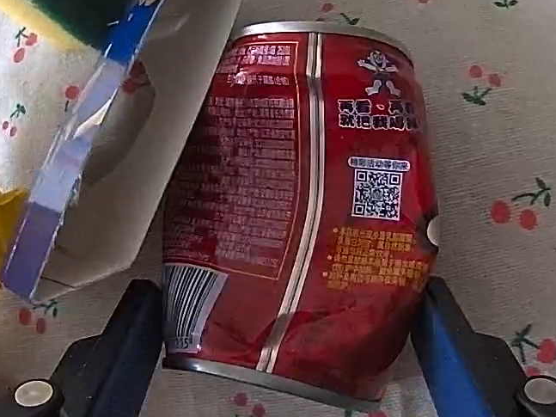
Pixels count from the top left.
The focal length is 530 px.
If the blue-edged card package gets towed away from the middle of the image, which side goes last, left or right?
right

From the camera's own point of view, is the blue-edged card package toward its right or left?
left

